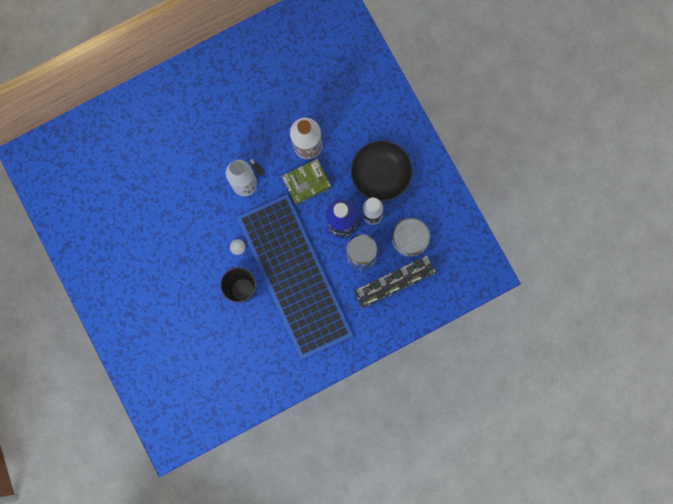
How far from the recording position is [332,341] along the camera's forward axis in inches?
106.59

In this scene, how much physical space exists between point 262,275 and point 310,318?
14.8 centimetres

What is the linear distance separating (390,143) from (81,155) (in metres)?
0.714

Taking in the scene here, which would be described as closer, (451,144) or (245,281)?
(245,281)

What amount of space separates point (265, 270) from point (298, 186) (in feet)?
0.672

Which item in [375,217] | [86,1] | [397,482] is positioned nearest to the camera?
[375,217]

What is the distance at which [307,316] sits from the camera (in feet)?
8.903

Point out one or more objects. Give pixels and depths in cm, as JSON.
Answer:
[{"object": "keyboard", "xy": [294, 276], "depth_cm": 273.0}]

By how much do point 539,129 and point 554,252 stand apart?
0.359m

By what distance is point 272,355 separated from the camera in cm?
272.0

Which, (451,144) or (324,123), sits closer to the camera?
(324,123)

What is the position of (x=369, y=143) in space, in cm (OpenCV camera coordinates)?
(7.6, -24.6, 275.1)

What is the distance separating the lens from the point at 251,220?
2.751 meters

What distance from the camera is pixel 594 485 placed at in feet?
10.976

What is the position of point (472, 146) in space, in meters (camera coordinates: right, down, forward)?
(0.391, -0.304, 3.489)

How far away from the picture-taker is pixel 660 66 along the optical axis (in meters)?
3.508

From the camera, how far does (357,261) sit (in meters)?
2.622

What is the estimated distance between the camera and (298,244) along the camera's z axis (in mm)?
2740
